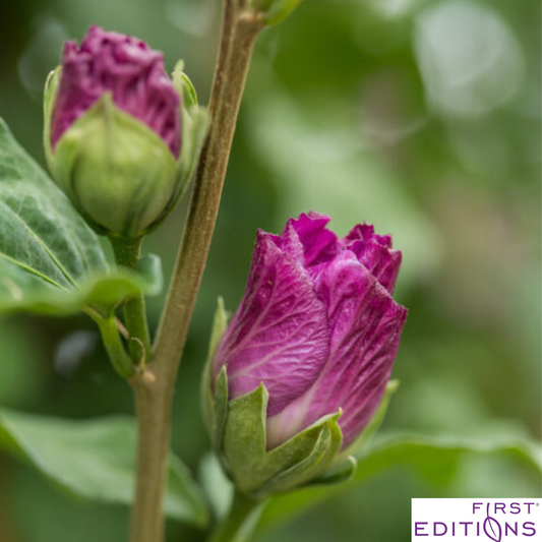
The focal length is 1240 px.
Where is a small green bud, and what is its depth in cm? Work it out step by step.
Location: (121, 132)
Edge pixels: (99, 28), (139, 236)
Apparent span = √((139 − 99)² + (236 − 28)²) = 212 px
True span ≈ 2.7 cm
Depth = focal length × true span ÷ apparent span = 1240 × 2.7 ÷ 212 = 15.8 cm
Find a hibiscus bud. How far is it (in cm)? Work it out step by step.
Location: (303, 353)
Edge pixels: (248, 493), (360, 225)
Apparent span = √((360 − 248)² + (493 − 225)²) = 290 px
True span ≈ 4.2 cm
Depth = focal length × true span ÷ apparent span = 1240 × 4.2 ÷ 290 = 18.0 cm
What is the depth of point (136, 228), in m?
0.17
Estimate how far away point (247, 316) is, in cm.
18.3
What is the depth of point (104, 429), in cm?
23.9
